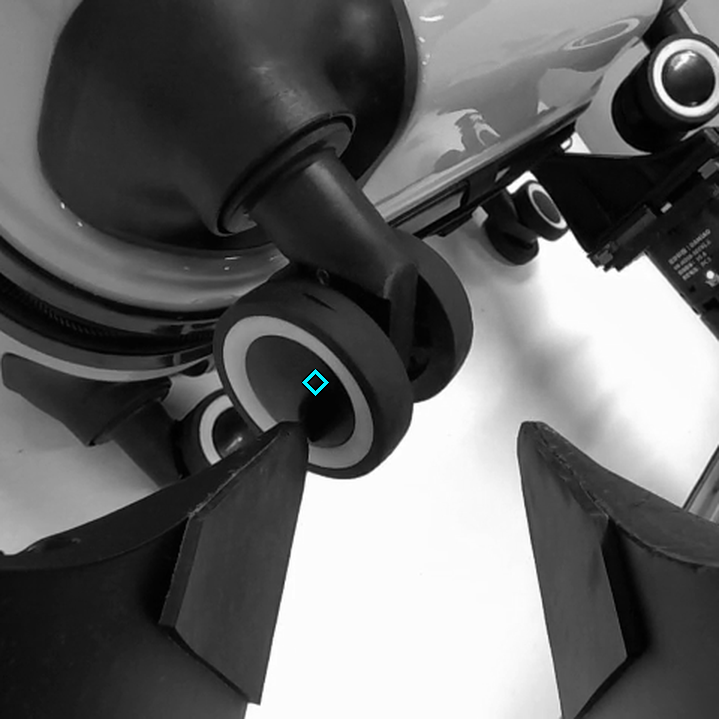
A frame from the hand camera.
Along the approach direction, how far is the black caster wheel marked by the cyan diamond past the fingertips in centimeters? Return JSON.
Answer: {"result_cm": 1.1}
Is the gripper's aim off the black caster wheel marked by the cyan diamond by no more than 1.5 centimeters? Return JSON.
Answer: {"result": false}
